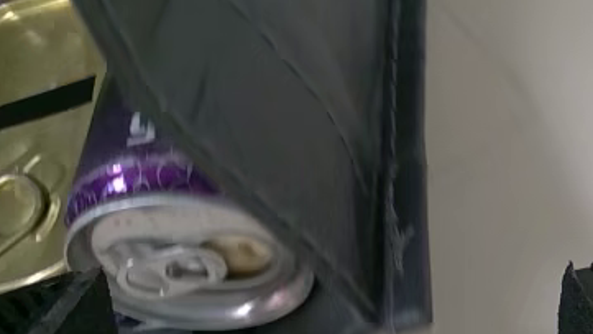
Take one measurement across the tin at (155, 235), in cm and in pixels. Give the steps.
Actual size ≈ 5.2 cm
Endpoints: (80, 164), (251, 326)
Apparent size = √((251 − 80)² + (326 − 164)²) = 236 px
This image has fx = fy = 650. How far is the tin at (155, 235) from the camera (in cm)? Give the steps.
Distance = focal length × actual size ÷ apparent size = 650 × 5.2 ÷ 236 = 14.3 cm
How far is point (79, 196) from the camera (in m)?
0.132
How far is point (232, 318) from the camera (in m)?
0.153
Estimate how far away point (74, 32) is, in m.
0.191
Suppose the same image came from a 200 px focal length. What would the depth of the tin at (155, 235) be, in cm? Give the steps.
Distance = focal length × actual size ÷ apparent size = 200 × 5.2 ÷ 236 = 4.4 cm
